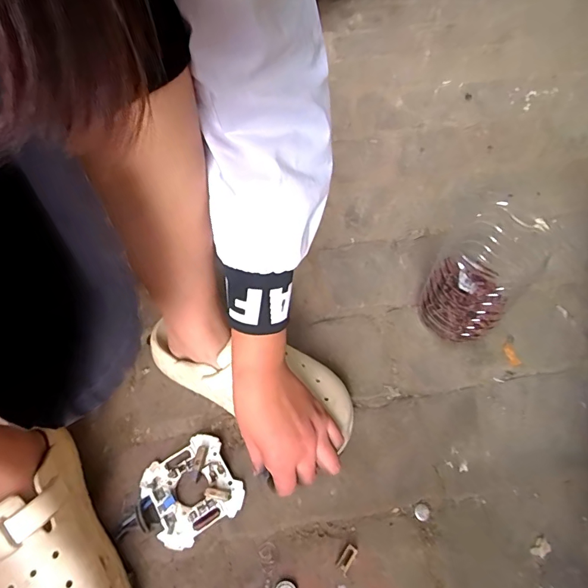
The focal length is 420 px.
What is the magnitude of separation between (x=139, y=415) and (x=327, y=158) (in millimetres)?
357

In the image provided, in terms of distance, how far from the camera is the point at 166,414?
0.484m

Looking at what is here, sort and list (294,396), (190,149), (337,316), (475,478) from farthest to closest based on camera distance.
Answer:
1. (337,316)
2. (475,478)
3. (294,396)
4. (190,149)

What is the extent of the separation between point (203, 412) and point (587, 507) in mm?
419

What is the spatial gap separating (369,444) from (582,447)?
237mm

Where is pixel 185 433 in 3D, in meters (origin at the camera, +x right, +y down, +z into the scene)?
(-0.122, 0.157, 0.474)

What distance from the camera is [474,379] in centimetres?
50.9

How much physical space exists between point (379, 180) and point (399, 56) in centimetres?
42.9

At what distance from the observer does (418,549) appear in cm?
41.5

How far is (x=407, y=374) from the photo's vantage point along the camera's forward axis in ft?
1.680

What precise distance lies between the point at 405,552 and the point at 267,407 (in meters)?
0.205

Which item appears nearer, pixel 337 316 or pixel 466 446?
pixel 466 446

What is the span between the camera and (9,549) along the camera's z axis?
336 millimetres

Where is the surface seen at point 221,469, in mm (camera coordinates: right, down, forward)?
(-77, 185, 444)

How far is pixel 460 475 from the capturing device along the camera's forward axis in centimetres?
44.9

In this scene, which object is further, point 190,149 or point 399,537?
point 399,537

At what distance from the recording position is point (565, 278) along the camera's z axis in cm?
57.1

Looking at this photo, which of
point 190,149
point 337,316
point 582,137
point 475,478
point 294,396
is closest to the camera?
point 190,149

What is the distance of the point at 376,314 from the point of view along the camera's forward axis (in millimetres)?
558

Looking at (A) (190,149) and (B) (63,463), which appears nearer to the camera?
(A) (190,149)

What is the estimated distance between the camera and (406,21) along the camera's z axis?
1.004m

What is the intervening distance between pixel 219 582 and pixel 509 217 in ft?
1.565

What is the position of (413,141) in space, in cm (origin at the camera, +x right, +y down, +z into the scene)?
(21.6, -27.6, 76.0)
